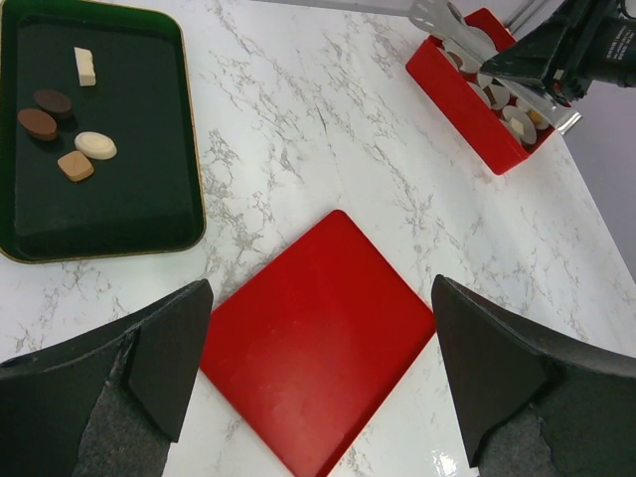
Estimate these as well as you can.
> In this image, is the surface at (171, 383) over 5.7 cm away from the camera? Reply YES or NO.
YES.
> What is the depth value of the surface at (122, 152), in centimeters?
42.6 cm.
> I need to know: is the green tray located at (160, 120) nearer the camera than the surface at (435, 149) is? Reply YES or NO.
YES.
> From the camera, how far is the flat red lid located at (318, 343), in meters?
0.434 m.
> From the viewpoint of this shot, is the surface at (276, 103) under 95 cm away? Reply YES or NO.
YES.
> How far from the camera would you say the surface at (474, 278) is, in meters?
0.552 m.
